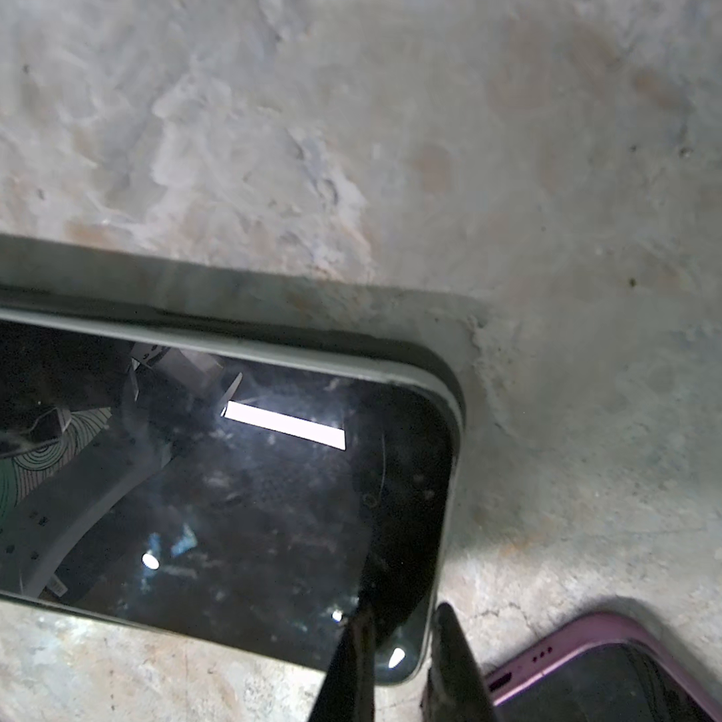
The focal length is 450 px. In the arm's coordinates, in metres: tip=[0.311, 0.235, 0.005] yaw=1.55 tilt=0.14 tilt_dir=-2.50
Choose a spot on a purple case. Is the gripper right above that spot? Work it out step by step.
Purple case: at (601, 628)
Spot straight below the gripper: (396, 614)
Offset right in the picture ≈ 0.047 m
Offset up in the picture ≈ -0.009 m
Picture right, in the arm's axes = (cos(yaw), sin(yaw)) = (cos(1.55), sin(1.55)) = (0.021, 1.000)
Picture up, in the arm's axes = (-sin(yaw), cos(yaw)) = (-1.000, 0.021)
Move = offset right · picture right + offset up · picture up = 0.047 · (0.021, 1.000) + (-0.009) · (-1.000, 0.021) = (0.010, 0.047) m
Goal = tip + move = (0.311, 0.235) + (0.010, 0.047) = (0.321, 0.282) m
Distance to move = √(0.010² + 0.047²) = 0.048 m
Lined up (within 0.02 m)? 0.048 ≥ 0.02, so no
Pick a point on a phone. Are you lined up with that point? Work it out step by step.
Phone: at (601, 705)
Spot straight below the gripper: (396, 614)
Offset right in the picture ≈ 0.049 m
Offset up in the picture ≈ -0.028 m
Picture right, in the arm's axes = (cos(yaw), sin(yaw)) = (cos(1.55), sin(1.55)) = (0.021, 1.000)
Picture up, in the arm's axes = (-sin(yaw), cos(yaw)) = (-1.000, 0.021)
Move = offset right · picture right + offset up · picture up = 0.049 · (0.021, 1.000) + (-0.028) · (-1.000, 0.021) = (0.029, 0.048) m
Goal = tip + move = (0.311, 0.235) + (0.029, 0.048) = (0.340, 0.283) m
Distance to move = √(0.029² + 0.048²) = 0.056 m
Lined up (within 0.02 m)? 0.056 ≥ 0.02, so no
